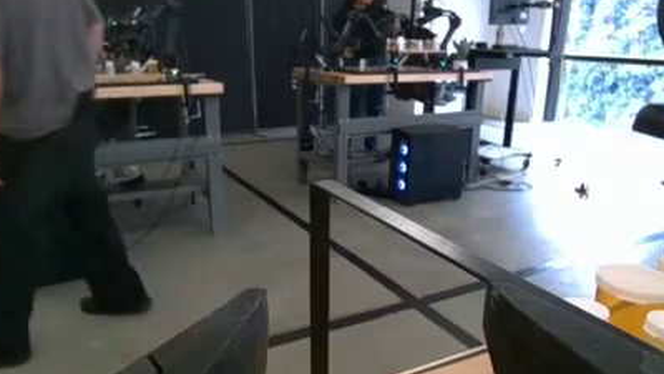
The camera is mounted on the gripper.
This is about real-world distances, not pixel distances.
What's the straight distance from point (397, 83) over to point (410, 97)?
0.4 meters

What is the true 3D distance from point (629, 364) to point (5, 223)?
1.8 meters

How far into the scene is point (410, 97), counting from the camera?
3.5 meters

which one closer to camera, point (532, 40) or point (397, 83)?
point (397, 83)

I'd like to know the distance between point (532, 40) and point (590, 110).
1.1 meters

